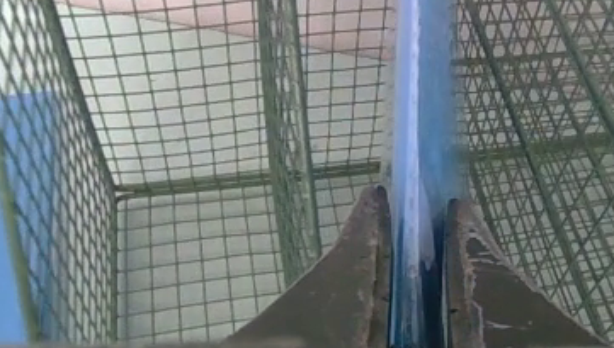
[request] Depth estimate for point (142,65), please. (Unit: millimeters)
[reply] 511
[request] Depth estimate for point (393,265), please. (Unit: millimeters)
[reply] 107
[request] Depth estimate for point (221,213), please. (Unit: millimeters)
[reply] 438
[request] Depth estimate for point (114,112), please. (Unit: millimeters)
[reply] 484
